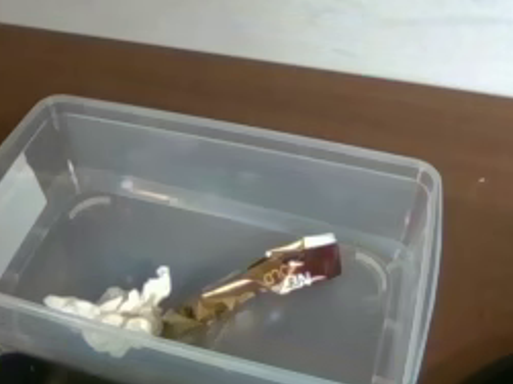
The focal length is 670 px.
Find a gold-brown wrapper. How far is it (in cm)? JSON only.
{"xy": [301, 264], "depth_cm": 50.0}
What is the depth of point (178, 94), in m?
0.688
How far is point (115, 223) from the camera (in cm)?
56.8
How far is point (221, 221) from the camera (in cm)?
56.4
